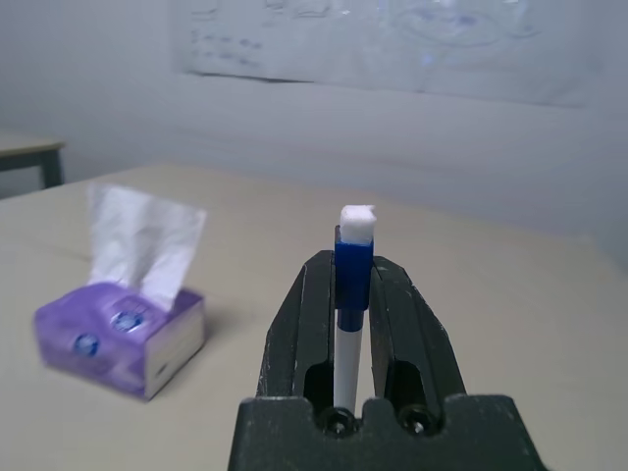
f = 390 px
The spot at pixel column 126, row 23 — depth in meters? 1.52 metres
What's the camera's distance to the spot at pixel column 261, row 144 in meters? 1.53 metres
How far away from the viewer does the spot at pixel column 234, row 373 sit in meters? 0.39 metres
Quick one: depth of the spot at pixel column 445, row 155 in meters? 1.36 metres
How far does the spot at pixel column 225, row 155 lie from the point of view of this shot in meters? 1.59 metres
